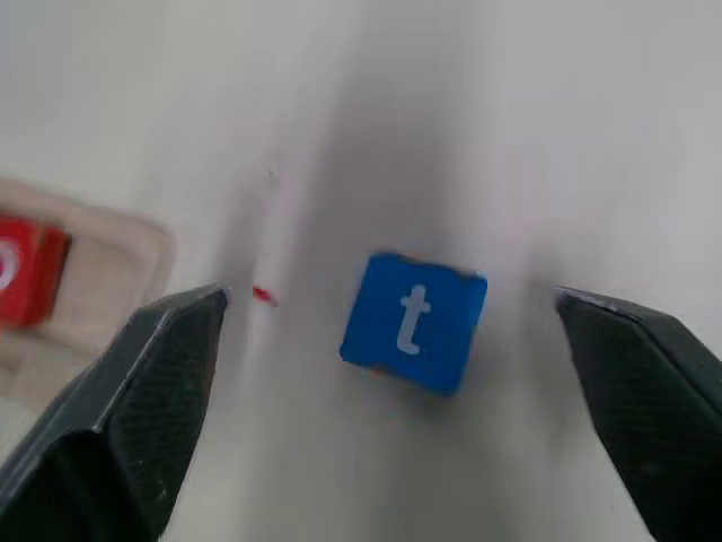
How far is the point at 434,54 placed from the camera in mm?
148

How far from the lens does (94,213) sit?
150 mm

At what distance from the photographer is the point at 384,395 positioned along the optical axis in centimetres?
12.3

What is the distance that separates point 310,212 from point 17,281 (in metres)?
0.096

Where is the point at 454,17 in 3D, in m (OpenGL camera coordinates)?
(0.033, 0.086, -0.150)

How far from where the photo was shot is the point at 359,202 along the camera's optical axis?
0.463 feet

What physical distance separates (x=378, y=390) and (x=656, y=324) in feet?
0.235

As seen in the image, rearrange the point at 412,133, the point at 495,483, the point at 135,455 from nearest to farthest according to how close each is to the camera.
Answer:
the point at 135,455 < the point at 495,483 < the point at 412,133

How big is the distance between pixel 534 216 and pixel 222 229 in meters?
0.098

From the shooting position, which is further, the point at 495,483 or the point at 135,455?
the point at 495,483

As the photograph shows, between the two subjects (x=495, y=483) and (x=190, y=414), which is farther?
(x=495, y=483)

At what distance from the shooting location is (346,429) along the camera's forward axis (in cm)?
12.3

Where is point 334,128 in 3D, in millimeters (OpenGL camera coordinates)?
(-7, 48, -149)

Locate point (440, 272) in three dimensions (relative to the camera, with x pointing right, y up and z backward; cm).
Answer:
(2.2, -0.1, -11.6)

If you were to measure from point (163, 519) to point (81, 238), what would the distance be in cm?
11.4

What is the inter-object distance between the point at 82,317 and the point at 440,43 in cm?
14.9

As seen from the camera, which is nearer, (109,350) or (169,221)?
(109,350)

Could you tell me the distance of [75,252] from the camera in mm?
148

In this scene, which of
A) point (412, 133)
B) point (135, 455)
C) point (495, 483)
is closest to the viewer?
point (135, 455)

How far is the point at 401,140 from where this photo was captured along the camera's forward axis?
144 millimetres

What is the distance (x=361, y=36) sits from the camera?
15.4 cm

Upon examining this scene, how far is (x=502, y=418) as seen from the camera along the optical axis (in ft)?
0.370

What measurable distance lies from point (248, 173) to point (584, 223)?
0.106m
